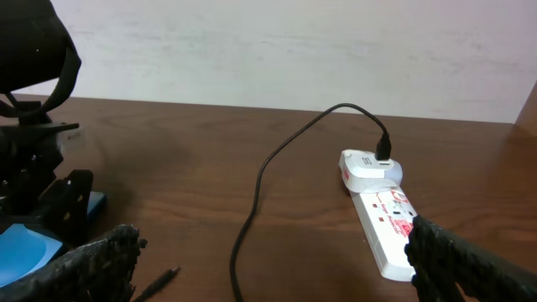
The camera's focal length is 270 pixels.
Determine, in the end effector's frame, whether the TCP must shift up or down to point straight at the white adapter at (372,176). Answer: Down
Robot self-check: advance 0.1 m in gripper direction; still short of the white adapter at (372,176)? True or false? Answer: True
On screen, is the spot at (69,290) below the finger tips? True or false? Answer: True
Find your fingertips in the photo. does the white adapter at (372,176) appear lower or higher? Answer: Higher
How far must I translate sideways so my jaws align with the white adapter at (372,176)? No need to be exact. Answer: 5 in to the right
